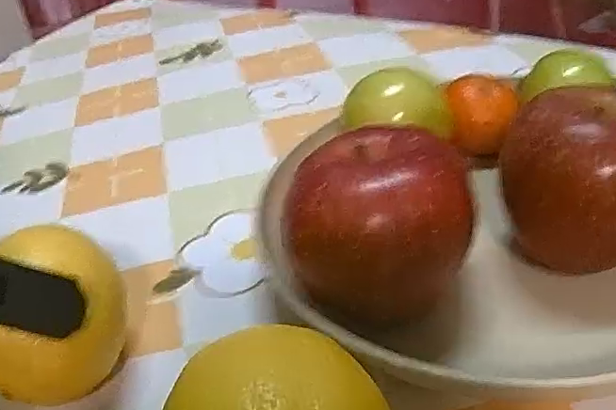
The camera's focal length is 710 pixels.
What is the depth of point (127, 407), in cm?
22.9
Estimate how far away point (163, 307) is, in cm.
26.7
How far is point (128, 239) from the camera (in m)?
0.31
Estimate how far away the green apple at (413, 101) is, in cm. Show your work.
Real span ≈ 4.1 cm
Endpoints: (349, 94), (448, 105)
Span in pixels = sqrt((448 - 349)^2 + (105 - 94)^2) = 100 px
Depth = focal length * real span / span in pixels = 710 * 4.1 / 100 = 29.1 cm
